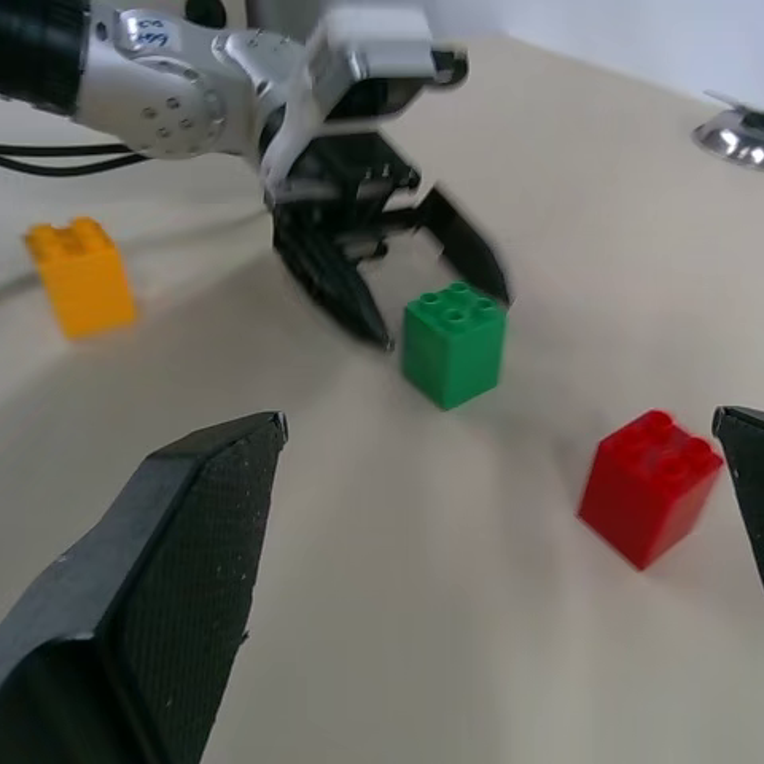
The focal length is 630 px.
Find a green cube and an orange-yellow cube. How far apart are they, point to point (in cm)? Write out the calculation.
Green cube: at (454, 333), depth ≈ 24.5 cm
Orange-yellow cube: at (78, 263), depth ≈ 25.8 cm
Offset across the image ≈ 15.9 cm
Depth offset = 25.8 − 24.5 = 1.3 cm
Total distance = √(offset across the image² + depth offset²) = √(15.9² + 1.3²) = 16.0 cm
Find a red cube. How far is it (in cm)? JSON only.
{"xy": [651, 476], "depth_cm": 19.3}
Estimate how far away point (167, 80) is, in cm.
27.9
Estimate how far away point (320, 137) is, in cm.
27.2
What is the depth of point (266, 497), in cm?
9.6
